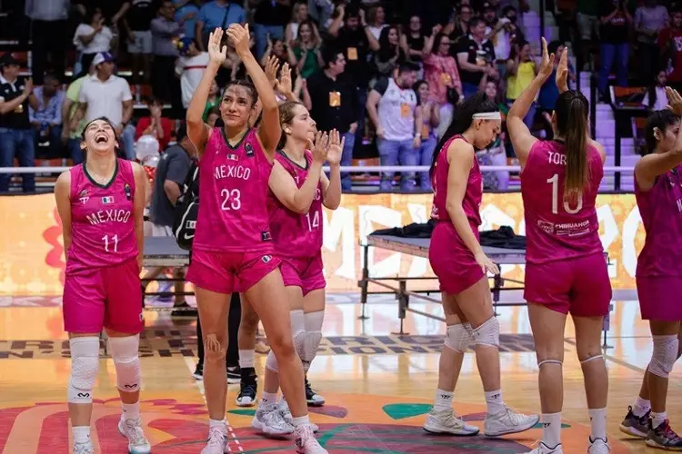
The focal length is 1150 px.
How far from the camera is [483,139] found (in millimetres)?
6664

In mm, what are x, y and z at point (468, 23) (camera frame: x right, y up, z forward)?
(1905, 3044, 17094)

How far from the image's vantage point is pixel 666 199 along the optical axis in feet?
21.4

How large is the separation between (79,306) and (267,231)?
3.45ft

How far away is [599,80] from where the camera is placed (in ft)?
62.2

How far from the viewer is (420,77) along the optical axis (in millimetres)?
16359

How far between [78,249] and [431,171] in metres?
2.13

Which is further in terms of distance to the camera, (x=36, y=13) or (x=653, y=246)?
(x=36, y=13)

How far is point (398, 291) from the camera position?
430 inches

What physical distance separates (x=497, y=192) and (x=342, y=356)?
515 cm

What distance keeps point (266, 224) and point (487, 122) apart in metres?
1.49

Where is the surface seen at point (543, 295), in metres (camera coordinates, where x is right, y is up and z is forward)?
(1.03, -0.35, 5.82)

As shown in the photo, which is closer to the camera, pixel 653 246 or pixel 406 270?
pixel 653 246

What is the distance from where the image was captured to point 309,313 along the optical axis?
22.6 ft

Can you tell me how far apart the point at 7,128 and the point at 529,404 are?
28.8 feet

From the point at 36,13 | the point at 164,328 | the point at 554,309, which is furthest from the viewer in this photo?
the point at 36,13

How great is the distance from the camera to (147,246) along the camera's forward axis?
10344 millimetres

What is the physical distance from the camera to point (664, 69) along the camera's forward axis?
18234 millimetres

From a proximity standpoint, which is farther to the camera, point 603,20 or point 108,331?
point 603,20

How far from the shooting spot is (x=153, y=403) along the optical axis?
25.3 ft

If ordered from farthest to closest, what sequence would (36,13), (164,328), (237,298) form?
1. (36,13)
2. (164,328)
3. (237,298)

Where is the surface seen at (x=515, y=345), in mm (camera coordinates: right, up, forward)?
(1546, -1054, 10180)

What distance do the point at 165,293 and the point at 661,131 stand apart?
18.4 ft
